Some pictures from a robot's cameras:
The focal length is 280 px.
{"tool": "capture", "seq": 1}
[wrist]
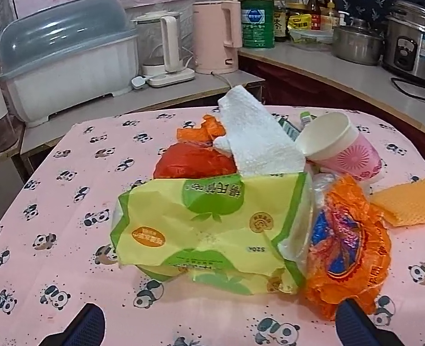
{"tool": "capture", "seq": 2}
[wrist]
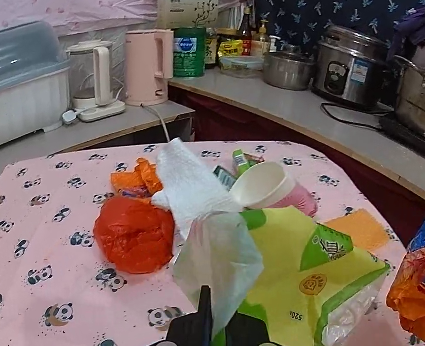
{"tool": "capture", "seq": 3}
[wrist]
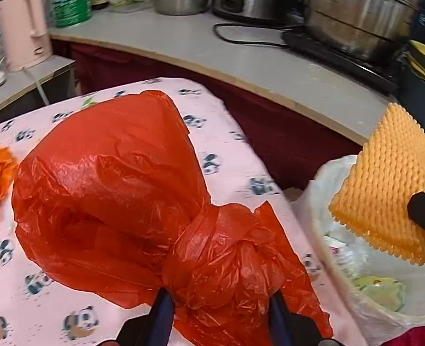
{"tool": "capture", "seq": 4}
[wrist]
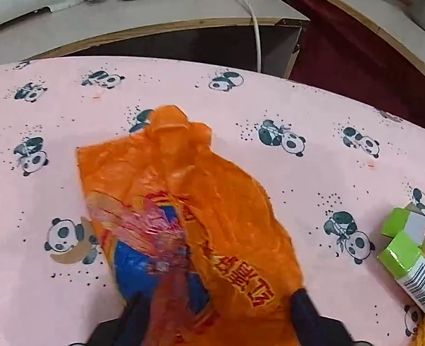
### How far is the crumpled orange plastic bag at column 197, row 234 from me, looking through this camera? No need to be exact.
Its depth is about 12 centimeters.

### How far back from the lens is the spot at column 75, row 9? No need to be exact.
Maybe 37 centimeters.

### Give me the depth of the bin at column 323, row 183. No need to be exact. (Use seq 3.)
Maybe 33 centimeters.

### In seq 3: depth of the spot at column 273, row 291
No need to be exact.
I'd say 10 centimeters.

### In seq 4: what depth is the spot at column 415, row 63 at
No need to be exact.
Somewhere near 31 centimeters.

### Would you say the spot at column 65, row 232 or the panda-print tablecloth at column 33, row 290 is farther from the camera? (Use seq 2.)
That's the spot at column 65, row 232.

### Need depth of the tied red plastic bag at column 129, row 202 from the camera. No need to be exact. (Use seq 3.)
Roughly 10 centimeters.

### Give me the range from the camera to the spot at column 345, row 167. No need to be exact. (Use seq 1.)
Its depth is about 27 centimeters.

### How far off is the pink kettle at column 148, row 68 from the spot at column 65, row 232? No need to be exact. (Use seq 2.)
About 62 centimeters.

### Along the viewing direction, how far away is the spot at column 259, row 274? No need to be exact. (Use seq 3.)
The camera is 10 centimeters from the spot at column 259, row 274.

